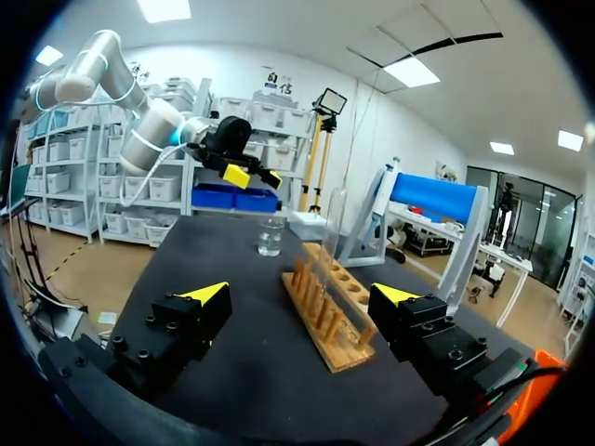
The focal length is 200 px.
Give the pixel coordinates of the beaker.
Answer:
[271, 237]

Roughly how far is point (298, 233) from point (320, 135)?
83.42 inches

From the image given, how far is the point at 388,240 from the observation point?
7.702ft

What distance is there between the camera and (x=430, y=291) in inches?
15.77

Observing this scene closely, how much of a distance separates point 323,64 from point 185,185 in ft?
7.999

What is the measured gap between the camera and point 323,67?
2.225m

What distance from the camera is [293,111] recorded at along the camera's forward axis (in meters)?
1.786

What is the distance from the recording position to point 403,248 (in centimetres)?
320.5

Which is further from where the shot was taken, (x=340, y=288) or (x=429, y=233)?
(x=429, y=233)

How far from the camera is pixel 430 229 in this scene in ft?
5.322

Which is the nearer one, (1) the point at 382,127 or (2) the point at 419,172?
(1) the point at 382,127

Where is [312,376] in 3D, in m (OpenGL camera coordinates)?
(0.014, -0.196, -0.181)

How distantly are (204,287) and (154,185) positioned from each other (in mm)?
1769

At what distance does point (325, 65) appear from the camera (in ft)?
7.255

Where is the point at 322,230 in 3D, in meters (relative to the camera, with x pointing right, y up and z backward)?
(0.073, -0.050, -0.689)

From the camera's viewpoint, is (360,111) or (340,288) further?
(360,111)

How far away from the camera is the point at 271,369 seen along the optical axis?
0.185 meters

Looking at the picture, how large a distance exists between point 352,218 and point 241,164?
111.45 inches
